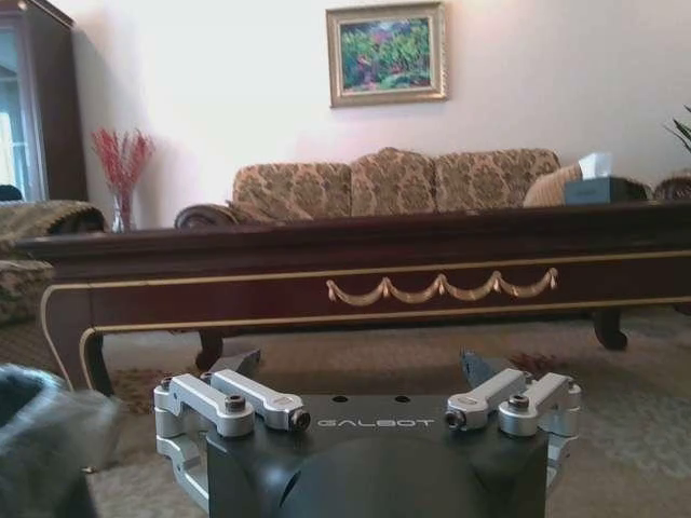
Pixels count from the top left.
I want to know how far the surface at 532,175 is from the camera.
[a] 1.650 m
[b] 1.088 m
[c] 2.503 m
[c] 2.503 m

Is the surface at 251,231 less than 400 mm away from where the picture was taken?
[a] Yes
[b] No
[b] No

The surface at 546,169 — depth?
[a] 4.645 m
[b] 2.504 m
[b] 2.504 m

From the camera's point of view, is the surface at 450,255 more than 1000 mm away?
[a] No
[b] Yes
[a] No

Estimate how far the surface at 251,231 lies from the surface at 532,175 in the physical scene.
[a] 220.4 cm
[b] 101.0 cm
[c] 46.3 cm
[a] 220.4 cm

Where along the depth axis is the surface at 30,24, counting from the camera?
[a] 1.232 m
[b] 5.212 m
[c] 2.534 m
[c] 2.534 m

